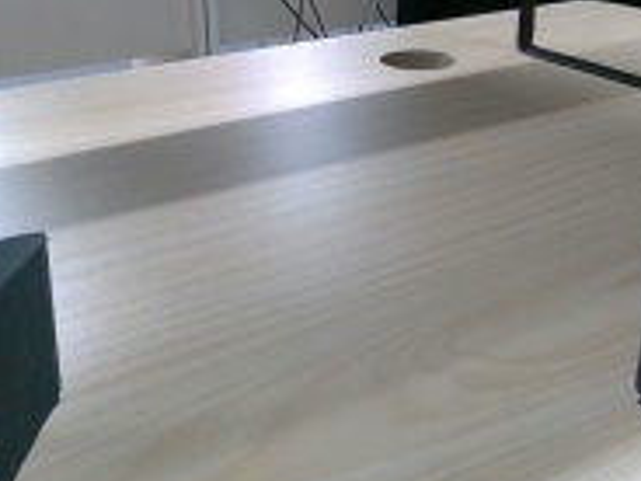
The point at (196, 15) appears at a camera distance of 146 centimeters.
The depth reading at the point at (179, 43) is 148 centimeters.
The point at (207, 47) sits 149 centimeters from the camera.
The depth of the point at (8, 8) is 130 centimeters.
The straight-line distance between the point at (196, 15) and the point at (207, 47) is 7 centimeters.
